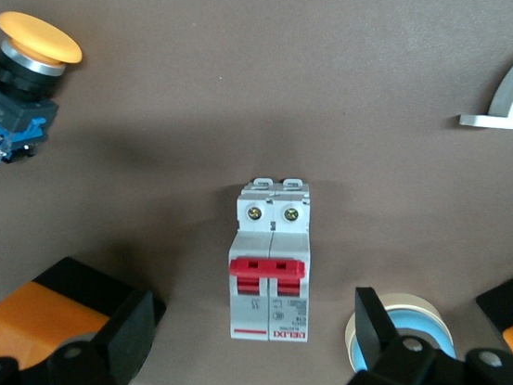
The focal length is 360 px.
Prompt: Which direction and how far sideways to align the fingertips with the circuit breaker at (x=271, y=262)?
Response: 0.8 centimetres to the right

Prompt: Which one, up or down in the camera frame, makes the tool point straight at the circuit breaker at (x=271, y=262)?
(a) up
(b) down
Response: a

